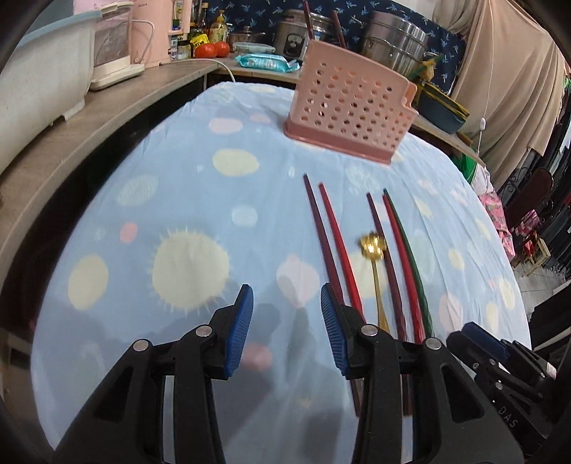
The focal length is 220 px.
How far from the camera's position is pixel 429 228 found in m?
0.238

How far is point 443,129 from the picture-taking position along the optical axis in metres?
0.646

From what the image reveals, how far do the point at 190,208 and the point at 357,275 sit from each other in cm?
15.5

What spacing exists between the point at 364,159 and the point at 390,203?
9.4 cm

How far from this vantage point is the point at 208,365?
0.063 m

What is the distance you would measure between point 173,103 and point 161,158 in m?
0.223

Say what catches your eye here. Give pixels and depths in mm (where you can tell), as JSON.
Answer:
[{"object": "pink kettle", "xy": [156, 32]}, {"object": "chopsticks", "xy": [341, 246], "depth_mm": 188}, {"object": "wooden shelf", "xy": [106, 118]}]

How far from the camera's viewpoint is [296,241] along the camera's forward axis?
0.184 meters

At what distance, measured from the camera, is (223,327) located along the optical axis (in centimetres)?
8.1

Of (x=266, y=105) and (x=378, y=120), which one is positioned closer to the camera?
(x=378, y=120)

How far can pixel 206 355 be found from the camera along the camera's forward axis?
6.7 cm

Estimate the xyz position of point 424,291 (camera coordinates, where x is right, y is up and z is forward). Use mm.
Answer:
(135, -58, 178)

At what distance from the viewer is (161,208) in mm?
171

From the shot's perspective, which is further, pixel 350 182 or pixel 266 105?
pixel 266 105

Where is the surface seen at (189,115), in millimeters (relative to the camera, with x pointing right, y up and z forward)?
(-149, 178, 280)

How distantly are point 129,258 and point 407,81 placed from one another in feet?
1.199

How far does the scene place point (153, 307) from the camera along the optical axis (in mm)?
122

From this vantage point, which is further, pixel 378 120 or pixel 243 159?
pixel 378 120
